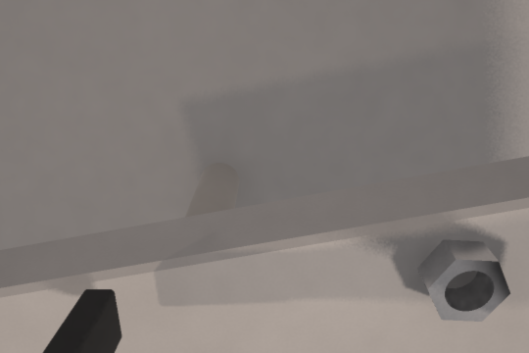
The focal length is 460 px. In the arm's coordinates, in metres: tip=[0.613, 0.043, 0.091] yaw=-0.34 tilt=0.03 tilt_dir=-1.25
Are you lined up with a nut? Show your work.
Nut: pixel (470, 294)
Going straight down, the gripper lands at: (320, 282)
Offset right in the picture ≈ 0.042 m
Offset up in the picture ≈ -0.002 m
Picture right, in the arm's axes = (cos(yaw), sin(yaw)) = (cos(-0.34), sin(-0.34)) = (0.943, -0.333)
Picture up, in the arm's axes = (-sin(yaw), cos(yaw)) = (0.333, 0.943)
Move = offset right · picture right + offset up · picture up = 0.042 · (0.943, -0.333) + (-0.002) · (0.333, 0.943) = (0.039, -0.016) m
New position = tip + move = (0.613, 0.043) + (0.039, -0.016) = (0.652, 0.027) m
Length of the move = √(0.039² + (-0.016)²) = 0.042 m
Lined up (within 0.02 m)? 0.042 ≥ 0.02, so no
